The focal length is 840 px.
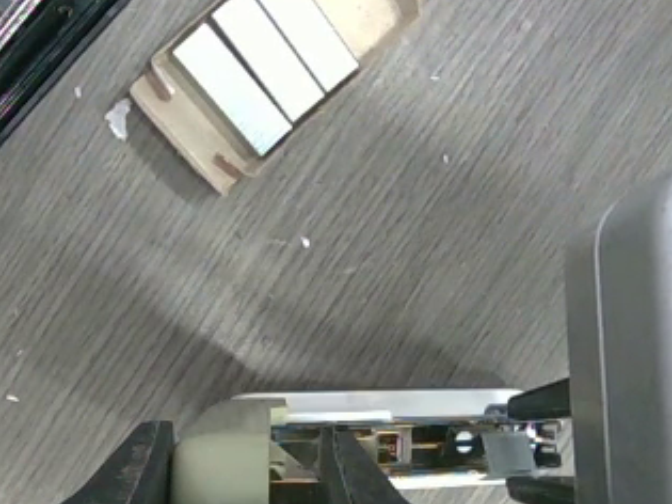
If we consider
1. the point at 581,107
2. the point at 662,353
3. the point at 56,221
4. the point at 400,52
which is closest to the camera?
the point at 662,353

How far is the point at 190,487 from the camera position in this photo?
4.82 inches

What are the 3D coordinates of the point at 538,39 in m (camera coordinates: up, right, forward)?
(0.063, 0.060, 0.265)

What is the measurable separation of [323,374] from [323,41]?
96 mm

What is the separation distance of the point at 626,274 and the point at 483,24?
7.64 inches

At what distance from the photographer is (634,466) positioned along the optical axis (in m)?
0.08

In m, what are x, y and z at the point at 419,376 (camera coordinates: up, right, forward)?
(-0.039, 0.026, 0.264)

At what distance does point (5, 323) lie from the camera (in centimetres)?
22.3

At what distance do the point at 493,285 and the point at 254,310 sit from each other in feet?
0.25

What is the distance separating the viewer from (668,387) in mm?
71

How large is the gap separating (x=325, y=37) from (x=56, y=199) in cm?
8.5

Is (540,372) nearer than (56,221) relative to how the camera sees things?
No

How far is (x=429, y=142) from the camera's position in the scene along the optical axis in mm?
257

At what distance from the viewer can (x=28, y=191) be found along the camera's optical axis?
0.22 m

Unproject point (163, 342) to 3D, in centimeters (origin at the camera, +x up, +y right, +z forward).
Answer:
(-2.6, -5.0, 23.7)

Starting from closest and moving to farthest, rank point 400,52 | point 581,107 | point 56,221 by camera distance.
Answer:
point 56,221 < point 400,52 < point 581,107

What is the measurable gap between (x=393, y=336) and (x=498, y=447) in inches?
1.84

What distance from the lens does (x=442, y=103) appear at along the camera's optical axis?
0.845 feet

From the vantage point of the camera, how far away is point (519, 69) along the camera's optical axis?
0.867 ft

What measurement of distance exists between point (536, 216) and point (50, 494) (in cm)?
17.0

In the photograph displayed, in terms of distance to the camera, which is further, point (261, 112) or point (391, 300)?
point (391, 300)

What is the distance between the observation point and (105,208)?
229mm
